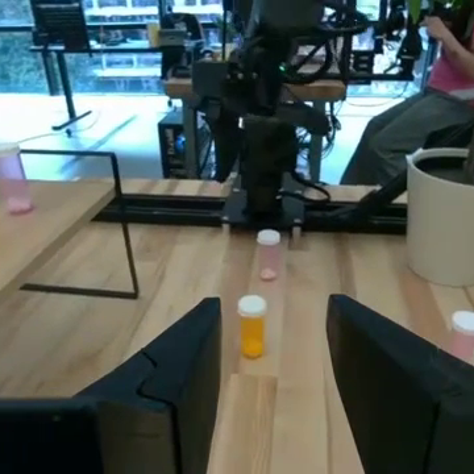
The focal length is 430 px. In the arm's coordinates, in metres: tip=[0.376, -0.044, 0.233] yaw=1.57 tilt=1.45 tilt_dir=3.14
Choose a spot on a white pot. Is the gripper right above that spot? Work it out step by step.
White pot: pixel (464, 210)
Spot straight below the gripper: below the image
Offset right in the image ≈ 0.241 m
Offset up in the image ≈ 0.344 m
Image right, in the arm's axes = (cos(yaw), sin(yaw)) = (cos(1.57), sin(1.57)) = (0.001, 1.000)
Image up, in the arm's axes = (-sin(yaw), cos(yaw)) = (-1.000, 0.001)
Move = offset right * image right + offset up * image up = 0.241 * (0.001, 1.000) + 0.344 * (-1.000, 0.001) = (-0.344, 0.241) m
Goal = tip + move = (0.376, -0.044) + (-0.344, 0.241) = (0.032, 0.197) m
Length of the move = sqrt((-0.344)^2 + 0.241^2) = 0.420 m
Lined up (within 0.02 m)? 0.420 >= 0.02, so no
